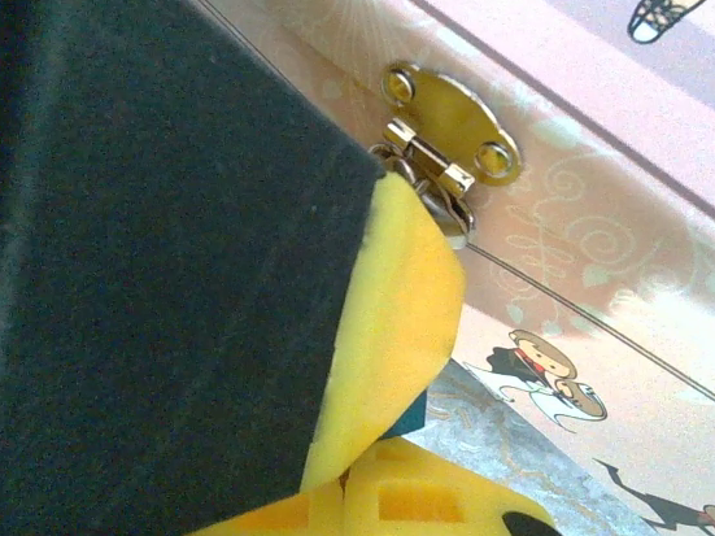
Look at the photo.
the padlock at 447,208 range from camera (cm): 8.5
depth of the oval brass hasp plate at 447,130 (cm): 7.6
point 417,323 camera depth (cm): 6.7
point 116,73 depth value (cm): 3.8
